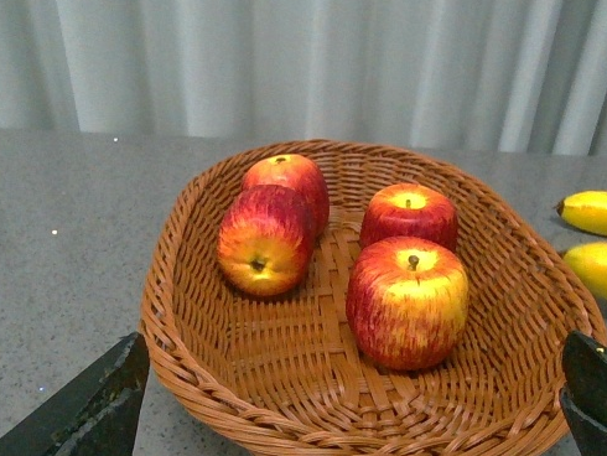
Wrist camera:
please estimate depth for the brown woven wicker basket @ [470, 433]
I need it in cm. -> 18.0 cm.
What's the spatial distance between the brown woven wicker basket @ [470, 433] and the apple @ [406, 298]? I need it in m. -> 0.083 m.
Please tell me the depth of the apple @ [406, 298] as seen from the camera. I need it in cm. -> 25.2 cm.
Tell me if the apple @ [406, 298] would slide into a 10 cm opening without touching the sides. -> Yep.
